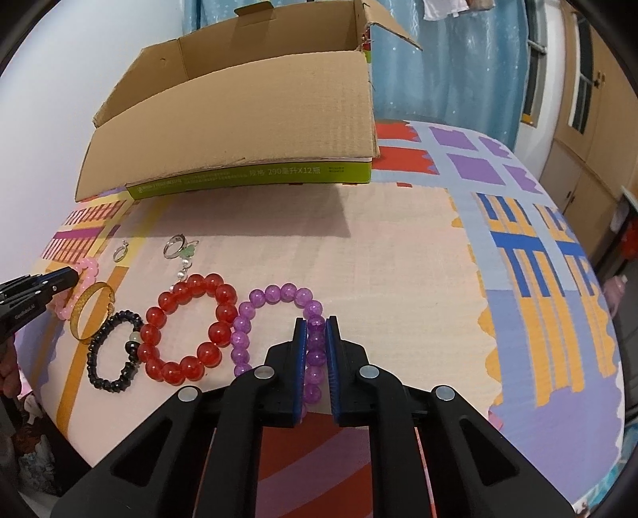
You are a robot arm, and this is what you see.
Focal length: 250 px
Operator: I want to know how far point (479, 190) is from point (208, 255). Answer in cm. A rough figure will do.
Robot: 26cm
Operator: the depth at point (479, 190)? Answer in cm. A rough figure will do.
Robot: 20cm
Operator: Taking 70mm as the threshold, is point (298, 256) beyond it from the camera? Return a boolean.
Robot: true
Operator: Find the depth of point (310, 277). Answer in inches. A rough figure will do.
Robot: 6in
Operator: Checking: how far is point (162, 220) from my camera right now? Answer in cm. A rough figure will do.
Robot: 22cm
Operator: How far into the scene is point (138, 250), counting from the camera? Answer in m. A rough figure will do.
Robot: 0.19m
